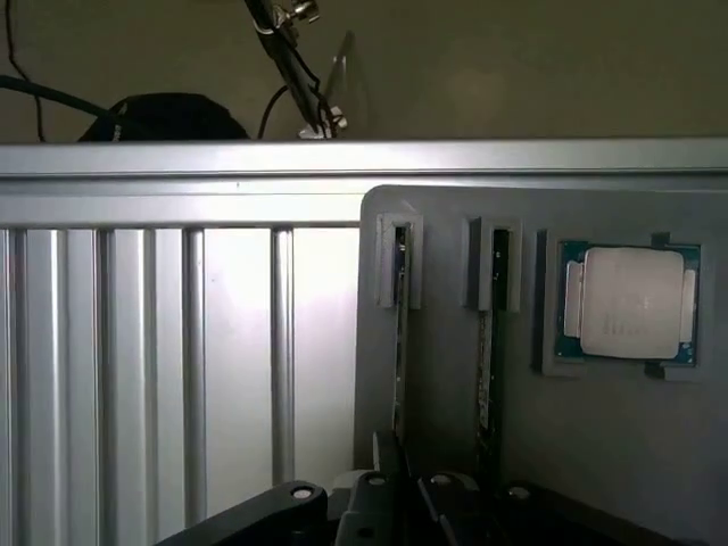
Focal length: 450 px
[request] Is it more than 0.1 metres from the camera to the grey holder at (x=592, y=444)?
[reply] yes
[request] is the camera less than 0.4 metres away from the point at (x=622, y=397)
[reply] yes
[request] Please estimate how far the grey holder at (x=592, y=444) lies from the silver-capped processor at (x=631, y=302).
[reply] approx. 0.061 metres
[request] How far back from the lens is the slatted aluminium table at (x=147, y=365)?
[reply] approx. 0.199 metres
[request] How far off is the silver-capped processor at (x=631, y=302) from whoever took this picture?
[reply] approx. 0.167 metres
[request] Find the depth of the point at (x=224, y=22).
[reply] approx. 1.058 metres
